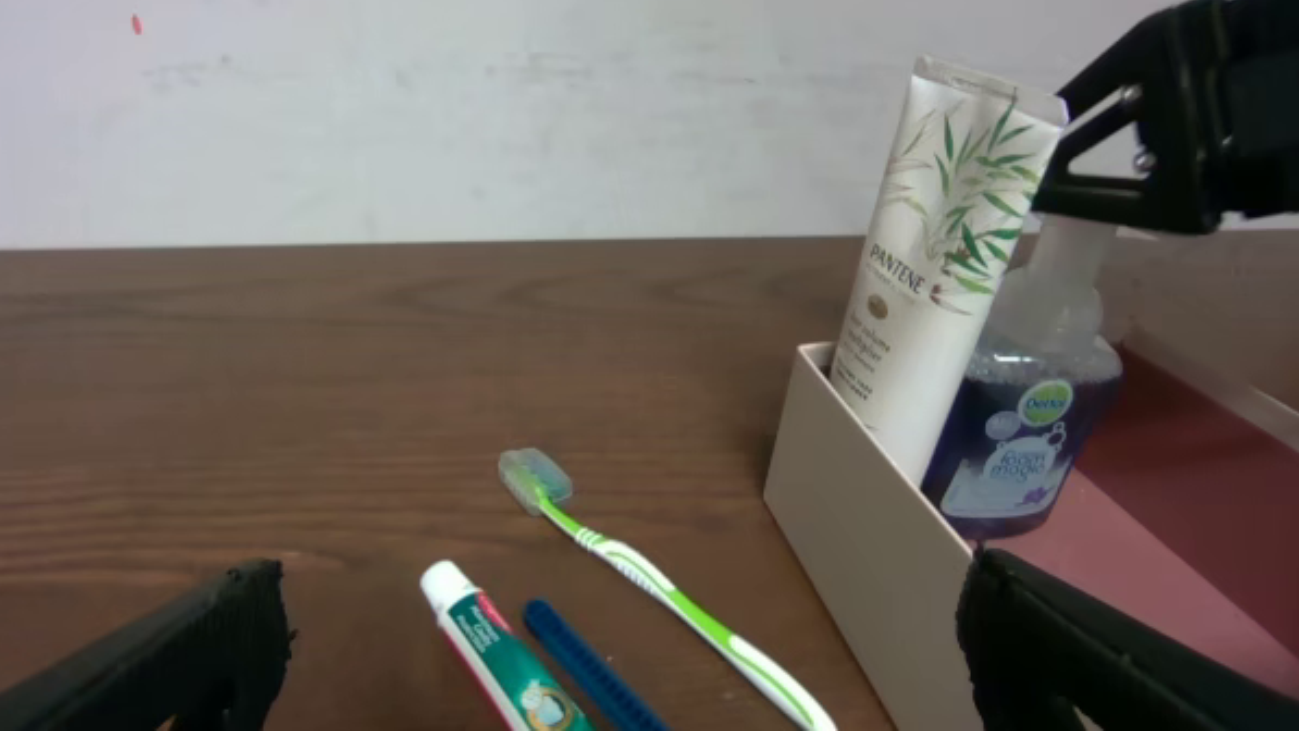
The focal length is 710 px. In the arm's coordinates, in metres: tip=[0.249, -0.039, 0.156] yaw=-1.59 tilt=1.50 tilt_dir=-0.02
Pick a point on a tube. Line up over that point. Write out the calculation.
Tube: pixel (980, 122)
Where the gripper would land: below the image
Gap right in the image ≈ 0.118 m
Gap up in the image ≈ 0.168 m
Image right, in the arm's axes = (cos(yaw), sin(yaw)) = (cos(-1.59), sin(-1.59)) = (-0.019, -1.000)
Image up, in the arm's axes = (-sin(yaw), cos(yaw)) = (1.000, -0.019)
Move = gap right × image right + gap up × image up = 0.118 × (-0.019, -1.000) + 0.168 × (1.000, -0.019) = (0.166, -0.121) m
New position = tip + move = (0.249, -0.039) + (0.166, -0.121) = (0.415, -0.160) m
Distance to move = √(0.166² + (-0.121)²) = 0.205 m
Lined up to begin with (within 0.02 m)? 0.205 ≥ 0.02, so no
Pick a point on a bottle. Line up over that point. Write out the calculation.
Bottle: pixel (1043, 375)
Where the gripper would land: below the image
Gap right in the image ≈ 0.187 m
Gap up in the image ≈ 0.181 m
Image right, in the arm's axes = (cos(yaw), sin(yaw)) = (cos(-1.59), sin(-1.59)) = (-0.019, -1.000)
Image up, in the arm's axes = (-sin(yaw), cos(yaw)) = (1.000, -0.019)
Move = gap right × image right + gap up × image up = 0.187 × (-0.019, -1.000) + 0.181 × (1.000, -0.019) = (0.177, -0.190) m
New position = tip + move = (0.249, -0.039) + (0.177, -0.190) = (0.426, -0.229) m
Distance to move = √(0.177² + (-0.190)²) = 0.260 m
Lined up to begin with (within 0.02 m)? 0.260 ≥ 0.02, so no
